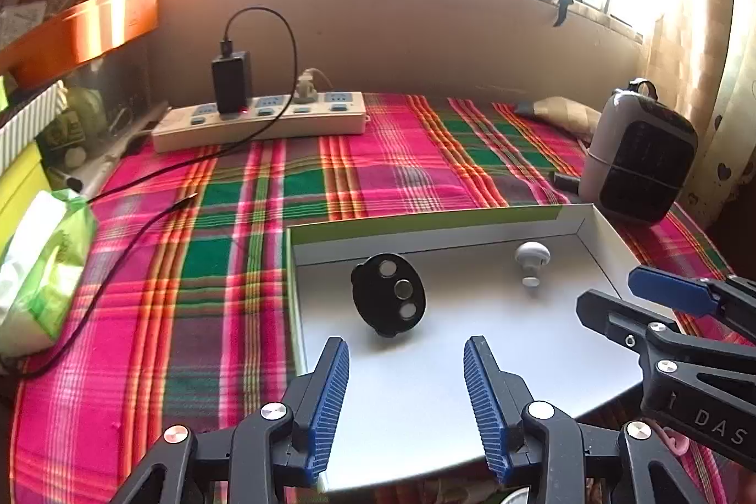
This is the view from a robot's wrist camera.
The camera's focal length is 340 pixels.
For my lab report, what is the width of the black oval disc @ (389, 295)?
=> Around 1.5 inches.
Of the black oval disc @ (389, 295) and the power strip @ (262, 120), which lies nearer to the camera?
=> The black oval disc.
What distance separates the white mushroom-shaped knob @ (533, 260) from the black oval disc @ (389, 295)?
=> Around 4.2 inches.
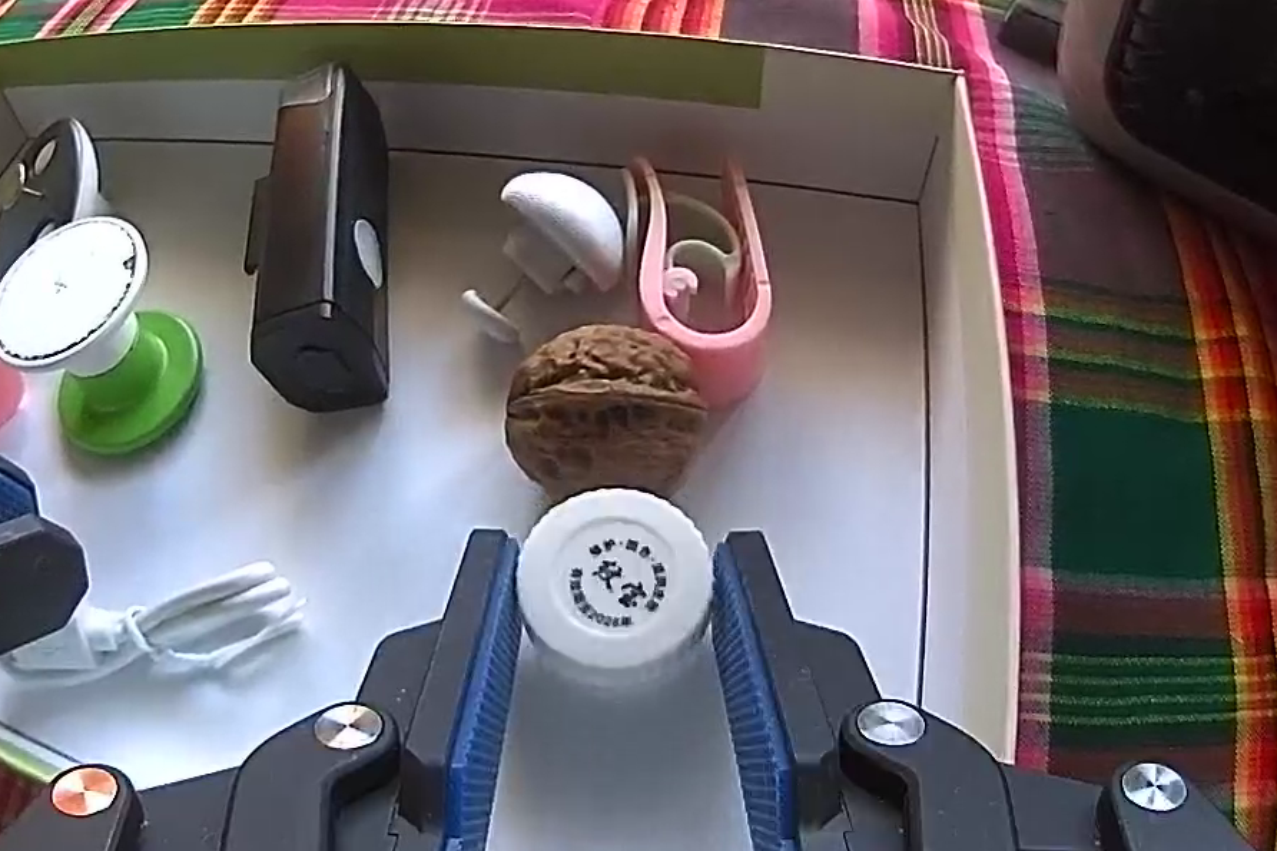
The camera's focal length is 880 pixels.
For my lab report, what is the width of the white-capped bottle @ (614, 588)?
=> Around 1.0 inches.
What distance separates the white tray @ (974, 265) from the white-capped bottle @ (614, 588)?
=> Around 2.9 inches.
